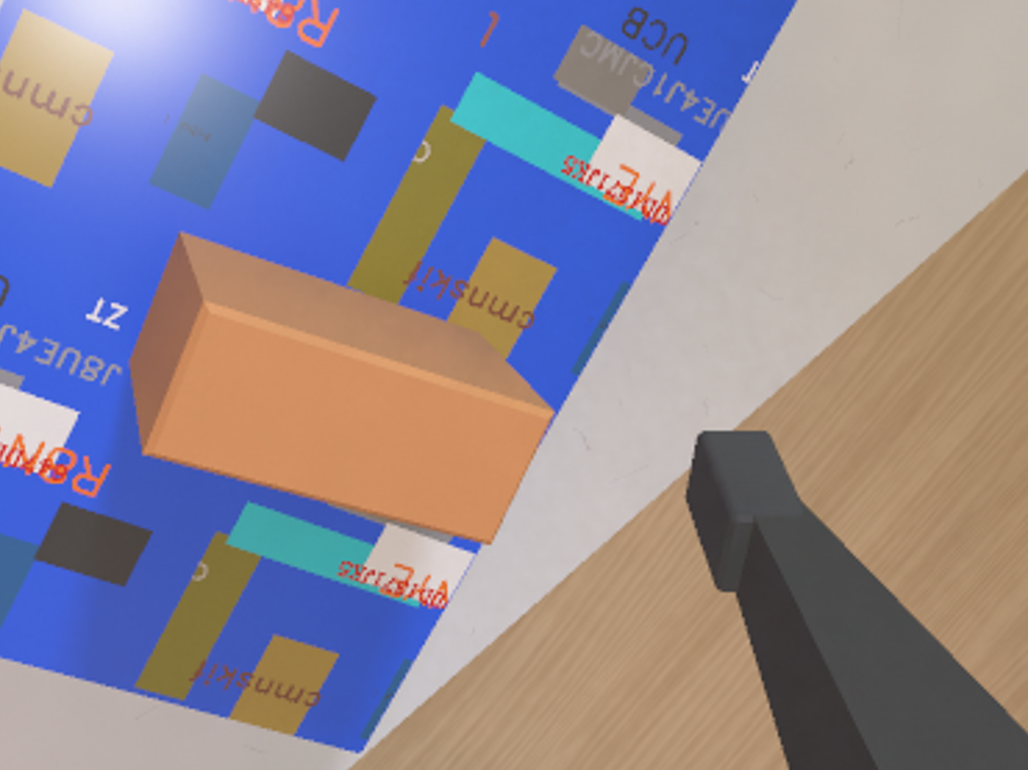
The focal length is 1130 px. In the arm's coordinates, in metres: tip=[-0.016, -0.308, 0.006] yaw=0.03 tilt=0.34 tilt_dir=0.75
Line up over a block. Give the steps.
Block: pixel (329, 393)
Where the gripper would land: (191, 223)
Gap right in the image ≈ 0.018 m
Gap up in the image ≈ -0.020 m
Image right, in the arm's axes = (cos(yaw), sin(yaw)) = (cos(0.03), sin(0.03)) = (1.000, 0.030)
Image up, in the arm's axes = (-sin(yaw), cos(yaw)) = (-0.030, 1.000)
Move = gap right × image right + gap up × image up = 0.018 × (1.000, 0.030) + (-0.020) × (-0.030, 1.000) = (0.019, -0.019) m
Goal = tip + move = (-0.016, -0.308) + (0.019, -0.019) = (0.003, -0.327) m
Distance to move = √(0.019² + (-0.019)²) = 0.027 m
Lined up to begin with (within 0.02 m)? 0.027 ≥ 0.02, so no
